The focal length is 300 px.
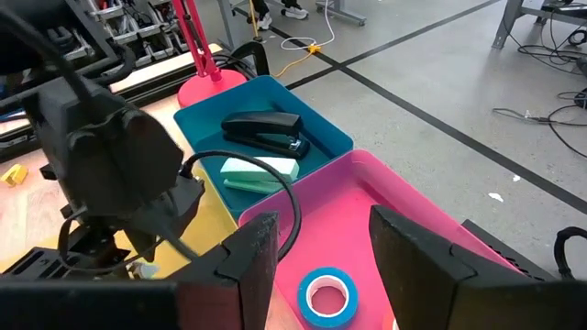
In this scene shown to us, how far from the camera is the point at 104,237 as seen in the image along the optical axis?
0.246 metres

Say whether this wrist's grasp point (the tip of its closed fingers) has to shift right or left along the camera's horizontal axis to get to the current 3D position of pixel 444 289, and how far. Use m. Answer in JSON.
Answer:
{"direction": "right", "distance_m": 0.021}

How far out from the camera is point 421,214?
33.5 centimetres

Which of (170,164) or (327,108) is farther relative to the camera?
(327,108)

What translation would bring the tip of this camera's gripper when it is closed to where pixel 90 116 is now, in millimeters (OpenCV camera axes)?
(-120, -46, 49)

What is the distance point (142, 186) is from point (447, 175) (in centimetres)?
153.2

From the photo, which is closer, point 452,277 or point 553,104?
point 452,277

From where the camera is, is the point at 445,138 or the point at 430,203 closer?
the point at 430,203

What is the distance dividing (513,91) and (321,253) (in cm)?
212.5

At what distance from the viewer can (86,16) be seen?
0.635 feet

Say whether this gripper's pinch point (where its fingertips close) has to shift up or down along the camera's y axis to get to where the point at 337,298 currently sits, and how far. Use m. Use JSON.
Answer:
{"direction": "down", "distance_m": 0.122}

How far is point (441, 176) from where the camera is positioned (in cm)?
146.1

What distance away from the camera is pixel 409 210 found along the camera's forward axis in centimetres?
35.1

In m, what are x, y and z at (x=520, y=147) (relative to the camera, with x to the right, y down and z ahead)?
(1.178, -0.109, 1.536)

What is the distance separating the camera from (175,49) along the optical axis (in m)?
2.095

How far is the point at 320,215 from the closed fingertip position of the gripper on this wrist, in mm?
291

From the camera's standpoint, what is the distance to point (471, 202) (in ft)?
4.399

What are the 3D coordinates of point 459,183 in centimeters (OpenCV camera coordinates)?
(78.8, 7.6, 141.8)

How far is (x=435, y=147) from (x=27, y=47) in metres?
1.700

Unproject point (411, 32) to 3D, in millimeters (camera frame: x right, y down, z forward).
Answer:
(1032, -1197, 2610)

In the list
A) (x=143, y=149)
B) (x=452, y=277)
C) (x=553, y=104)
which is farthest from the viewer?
(x=553, y=104)

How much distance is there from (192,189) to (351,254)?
20.2cm

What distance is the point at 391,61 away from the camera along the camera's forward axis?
2.293 meters

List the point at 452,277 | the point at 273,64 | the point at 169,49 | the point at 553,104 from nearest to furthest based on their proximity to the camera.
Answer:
the point at 452,277, the point at 553,104, the point at 169,49, the point at 273,64

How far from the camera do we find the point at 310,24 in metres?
2.987

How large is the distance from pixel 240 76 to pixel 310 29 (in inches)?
100.76

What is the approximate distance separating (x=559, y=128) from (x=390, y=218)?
2.075m
